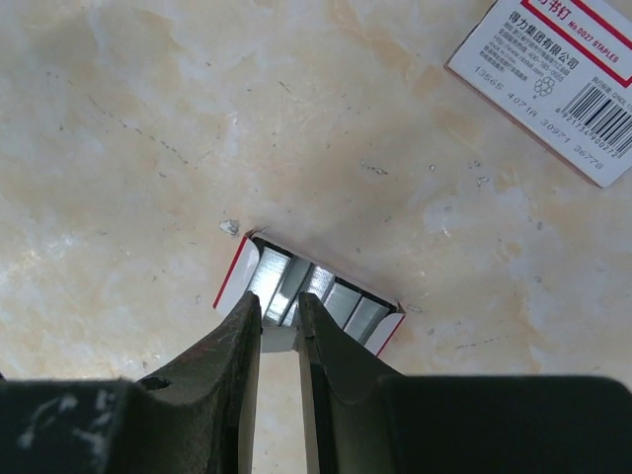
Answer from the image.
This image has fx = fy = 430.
### camera to pixel 293,192 distance pls
Pixel 293,192 has a depth from the camera of 0.172 metres.

### Need the camera-distance difference: pixel 505,334 minus pixel 578,138.
Depth-wise, pixel 505,334 exceeds pixel 578,138 by 0.038 metres.

### Distance between pixel 578,138 and pixel 413,71 please
Measured in 3D, the distance from pixel 578,138 to pixel 413,71 is 0.059 metres.

### camera to pixel 594,180 distance pls
Measured from the camera, pixel 594,180 is 0.148 metres away.

### What's the z-distance of pixel 362,125 from the camera?
From the lens, pixel 362,125 is about 0.161 metres away.

